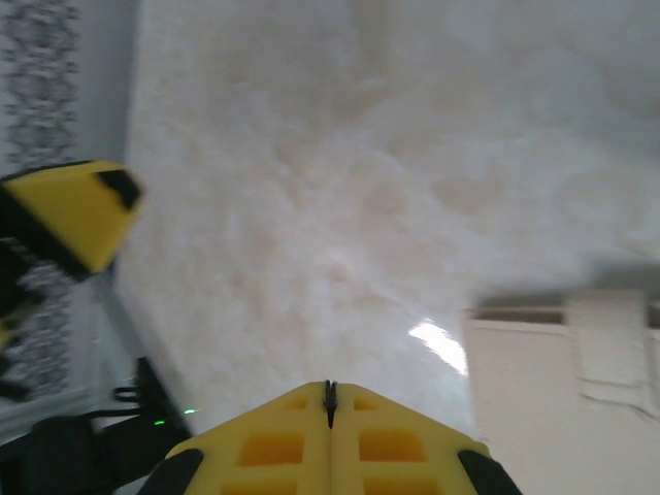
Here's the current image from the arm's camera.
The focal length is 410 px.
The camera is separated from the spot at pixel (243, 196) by 12 inches.
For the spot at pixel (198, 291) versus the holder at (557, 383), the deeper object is the spot at pixel (198, 291).
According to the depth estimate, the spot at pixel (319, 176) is 10 inches from the camera.
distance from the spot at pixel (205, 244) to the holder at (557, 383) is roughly 12 inches
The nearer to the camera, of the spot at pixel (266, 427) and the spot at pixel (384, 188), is the spot at pixel (266, 427).
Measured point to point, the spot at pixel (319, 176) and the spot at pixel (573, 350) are 6 inches apart.
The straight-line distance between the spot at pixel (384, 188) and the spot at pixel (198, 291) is 9 inches.
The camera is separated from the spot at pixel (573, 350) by 6 inches.
